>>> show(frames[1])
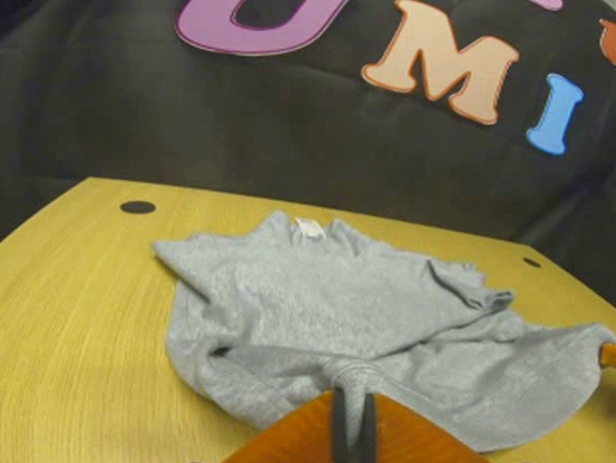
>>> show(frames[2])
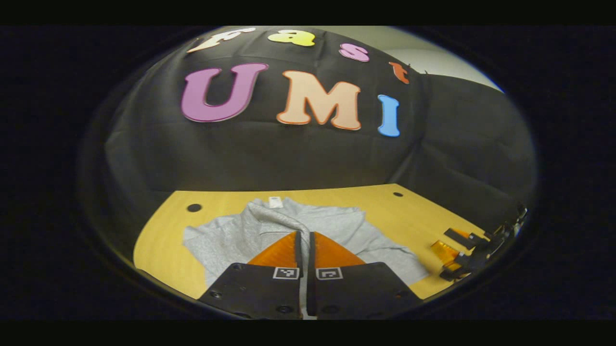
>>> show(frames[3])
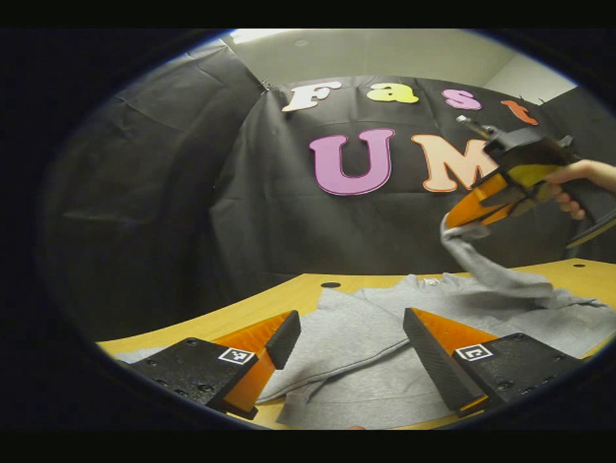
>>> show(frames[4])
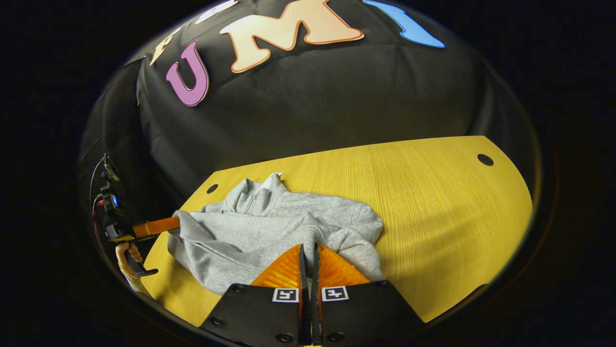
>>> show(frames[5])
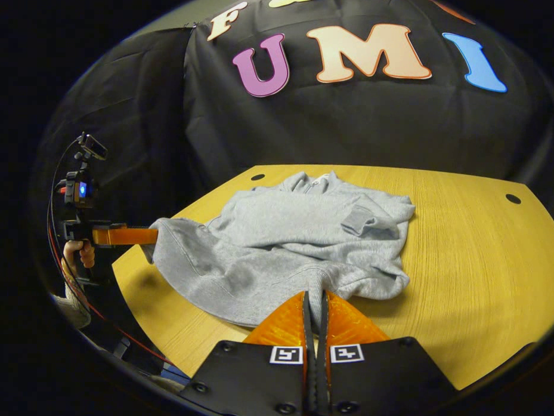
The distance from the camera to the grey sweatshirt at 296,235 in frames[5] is 32.2 cm.
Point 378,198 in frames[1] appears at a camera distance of 78.2 cm.
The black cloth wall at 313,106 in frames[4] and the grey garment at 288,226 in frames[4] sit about 35.6 cm from each other.
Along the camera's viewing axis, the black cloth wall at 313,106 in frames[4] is 39.5 cm out.
